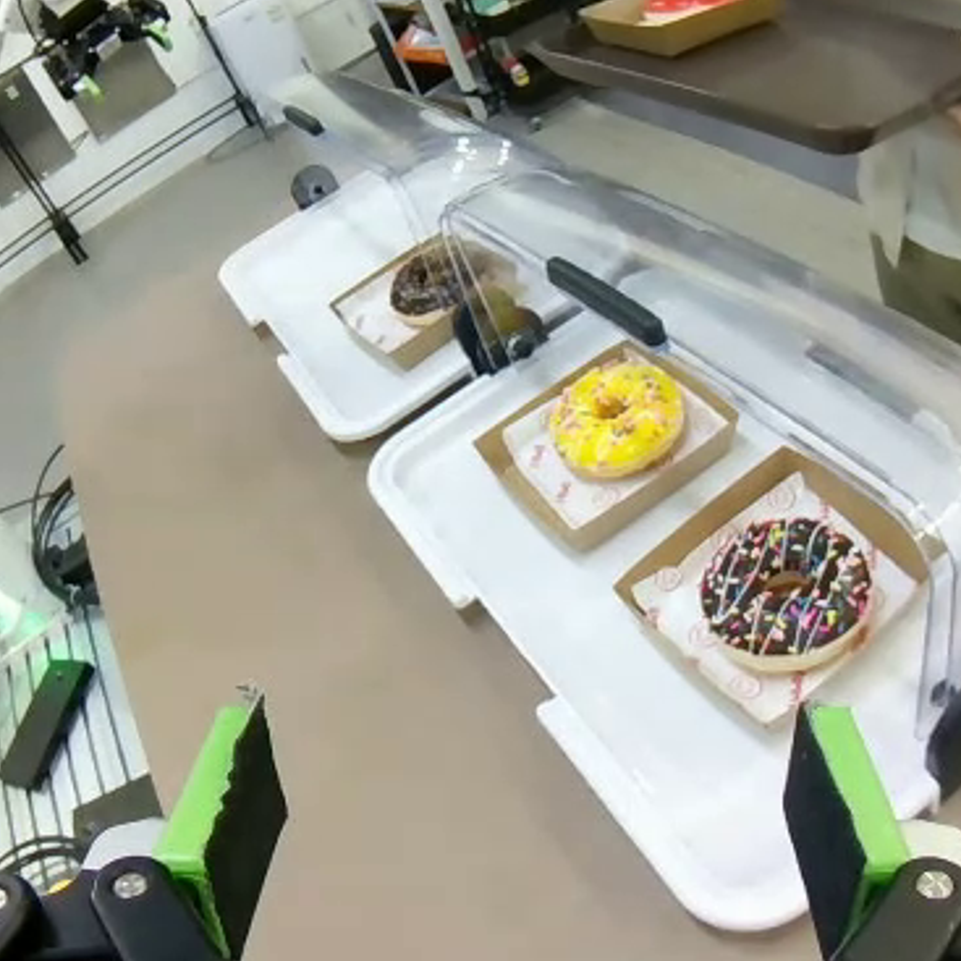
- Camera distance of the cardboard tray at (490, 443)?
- I'd say 67.2 cm.
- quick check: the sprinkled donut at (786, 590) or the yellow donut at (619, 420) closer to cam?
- That's the sprinkled donut.
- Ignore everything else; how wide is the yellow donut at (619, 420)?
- Around 8.9 cm across.
